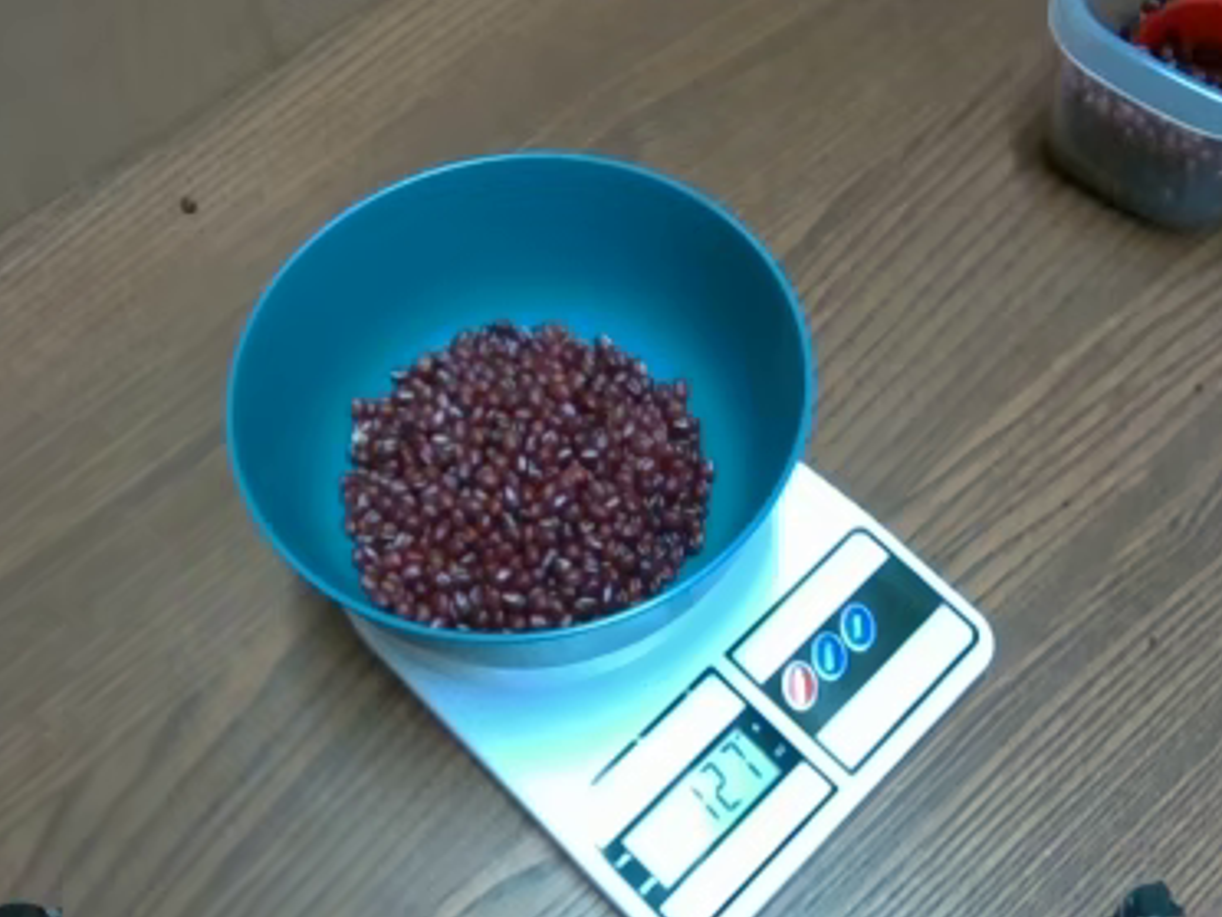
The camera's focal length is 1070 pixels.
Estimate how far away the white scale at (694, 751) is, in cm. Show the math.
True size ≈ 14.9 cm
Edges: (521, 801), (832, 489)
Apparent size = √((832 − 521)² + (801 − 489)²) = 441 px
Distance = focal length × true size / apparent size = 1070 × 14.9 / 441 = 36.2 cm
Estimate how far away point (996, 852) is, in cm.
33.6
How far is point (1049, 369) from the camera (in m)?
0.413
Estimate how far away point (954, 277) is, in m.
0.435
